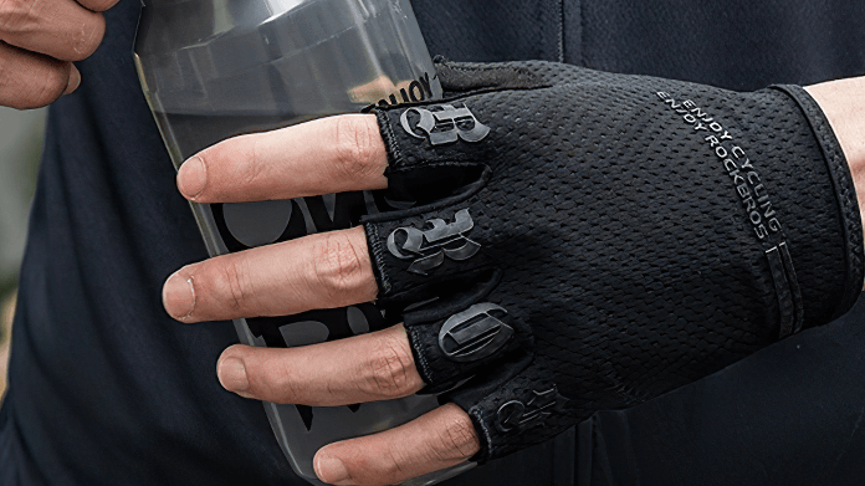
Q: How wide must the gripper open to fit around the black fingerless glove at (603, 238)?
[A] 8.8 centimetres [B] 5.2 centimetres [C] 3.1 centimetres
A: [A]
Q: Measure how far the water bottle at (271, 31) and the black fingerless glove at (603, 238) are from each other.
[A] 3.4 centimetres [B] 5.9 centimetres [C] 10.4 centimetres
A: [C]
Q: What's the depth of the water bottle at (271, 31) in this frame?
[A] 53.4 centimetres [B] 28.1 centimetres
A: [A]
